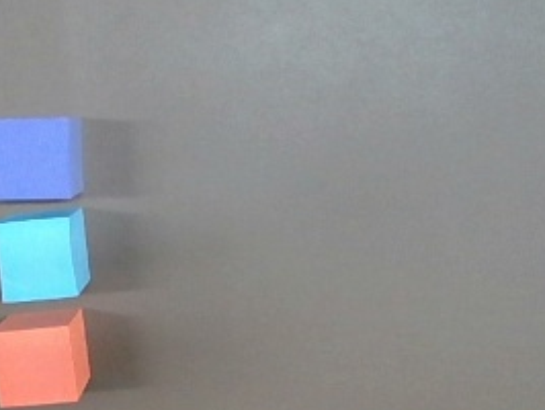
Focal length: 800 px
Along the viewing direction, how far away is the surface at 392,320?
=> The camera is 66.8 centimetres from the surface at 392,320.
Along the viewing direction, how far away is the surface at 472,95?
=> The camera is 64.8 centimetres from the surface at 472,95.
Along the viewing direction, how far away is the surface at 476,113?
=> The camera is 65.0 centimetres from the surface at 476,113.
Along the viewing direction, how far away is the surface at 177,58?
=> The camera is 62.9 centimetres from the surface at 177,58.
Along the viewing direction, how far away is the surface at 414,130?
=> The camera is 64.9 centimetres from the surface at 414,130.
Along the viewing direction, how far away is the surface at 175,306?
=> The camera is 65.5 centimetres from the surface at 175,306.
